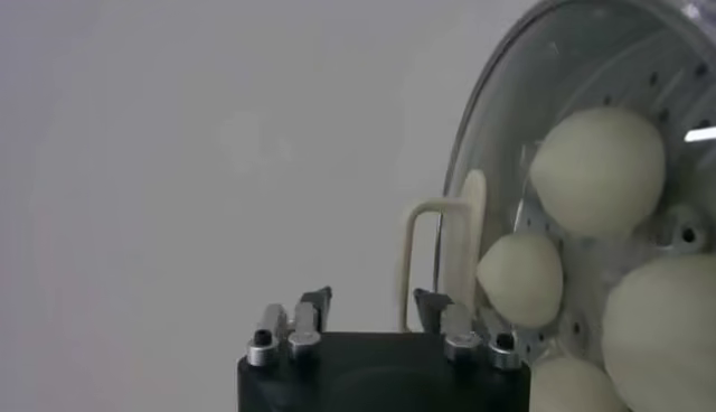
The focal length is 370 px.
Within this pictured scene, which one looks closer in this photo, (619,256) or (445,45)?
(619,256)

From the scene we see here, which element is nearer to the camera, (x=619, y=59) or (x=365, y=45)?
(x=619, y=59)

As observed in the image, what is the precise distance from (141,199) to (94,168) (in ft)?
0.28

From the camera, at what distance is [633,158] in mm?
195

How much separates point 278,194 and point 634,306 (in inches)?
18.17

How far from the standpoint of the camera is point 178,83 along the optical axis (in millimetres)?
525

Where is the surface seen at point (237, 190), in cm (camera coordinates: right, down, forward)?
(-17.7, -3.1, 54.2)

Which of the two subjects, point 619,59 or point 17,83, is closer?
point 619,59

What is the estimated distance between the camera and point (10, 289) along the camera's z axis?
1.823ft

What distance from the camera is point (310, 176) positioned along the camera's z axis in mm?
542

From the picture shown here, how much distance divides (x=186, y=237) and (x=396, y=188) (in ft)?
1.05

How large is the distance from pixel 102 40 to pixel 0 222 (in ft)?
1.02

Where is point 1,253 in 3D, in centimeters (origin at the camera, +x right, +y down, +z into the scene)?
(-53.8, 6.2, 55.3)

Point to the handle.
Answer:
(408,260)

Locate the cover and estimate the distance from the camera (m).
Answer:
[503, 146], 0.315 m

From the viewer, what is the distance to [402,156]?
1.779 feet

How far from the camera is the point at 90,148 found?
53.9cm

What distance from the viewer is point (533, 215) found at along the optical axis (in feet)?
1.03

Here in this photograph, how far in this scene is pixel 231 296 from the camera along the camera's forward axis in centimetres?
55.3
